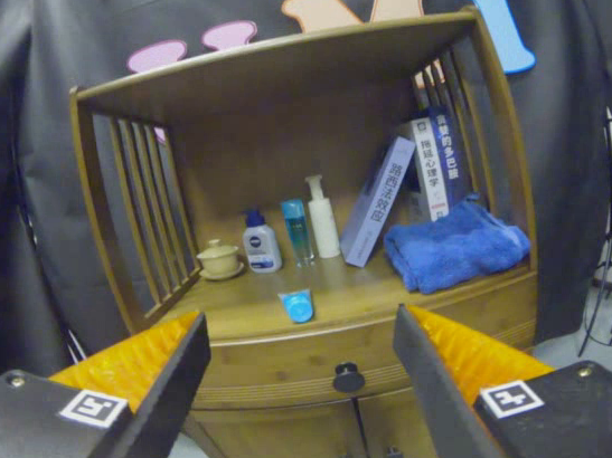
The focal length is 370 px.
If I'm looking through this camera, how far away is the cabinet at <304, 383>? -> 44.7 cm
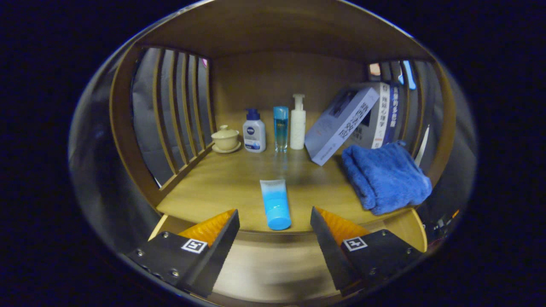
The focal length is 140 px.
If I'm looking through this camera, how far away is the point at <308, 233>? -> 16.4 cm
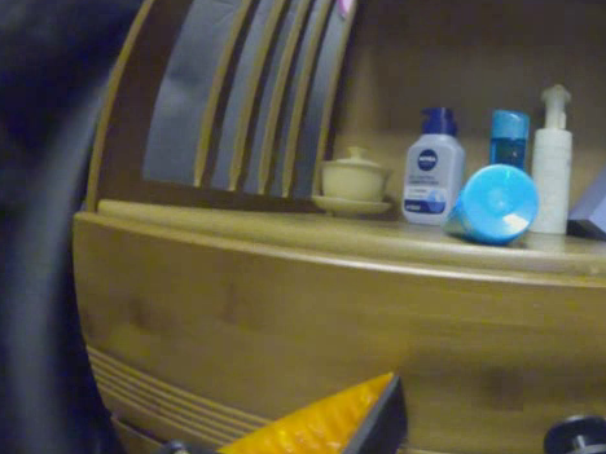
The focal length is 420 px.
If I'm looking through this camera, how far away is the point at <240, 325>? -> 18.1 cm
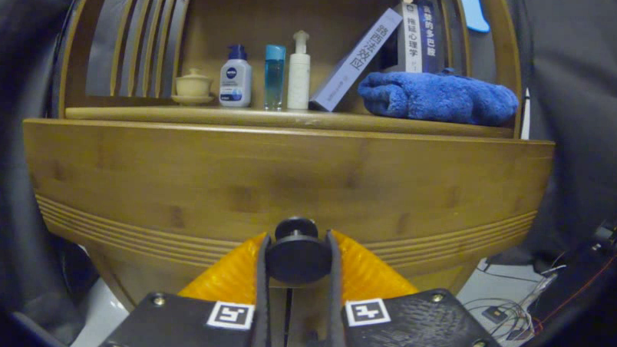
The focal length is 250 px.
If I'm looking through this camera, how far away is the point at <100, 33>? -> 36.9 cm
